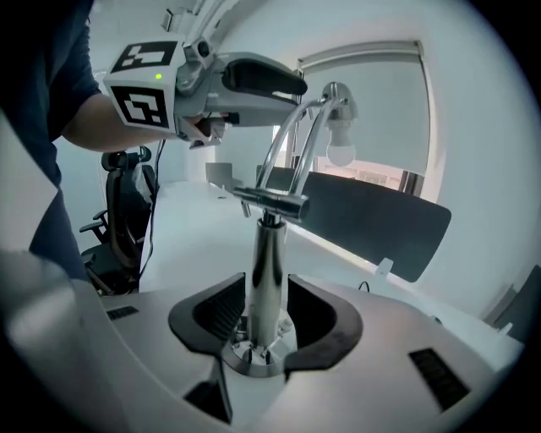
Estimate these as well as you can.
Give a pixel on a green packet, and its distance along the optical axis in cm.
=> I can't see the green packet here.
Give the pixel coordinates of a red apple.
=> I can't answer that: there isn't a red apple in the photo.
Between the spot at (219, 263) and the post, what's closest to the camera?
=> The post.
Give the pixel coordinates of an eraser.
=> This image doesn't seem to have an eraser in it.
